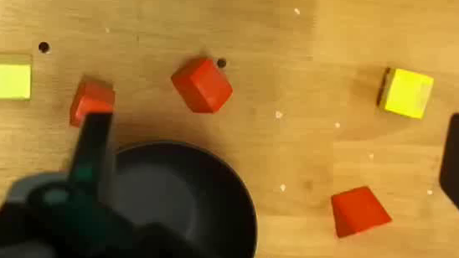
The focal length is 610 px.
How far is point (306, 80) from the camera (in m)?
0.579
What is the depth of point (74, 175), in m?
0.123
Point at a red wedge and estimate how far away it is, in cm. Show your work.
Location: (358, 211)
Endpoints: (333, 218), (380, 203)
Size in pixels = sqrt((380 - 333)^2 + (218 - 203)^2) = 49 px
Physical size ≈ 4.7 cm
Distance from the camera = focal length * physical size / size in pixels = 610 * 4.7 / 49 = 58.5 cm
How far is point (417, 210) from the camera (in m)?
0.625
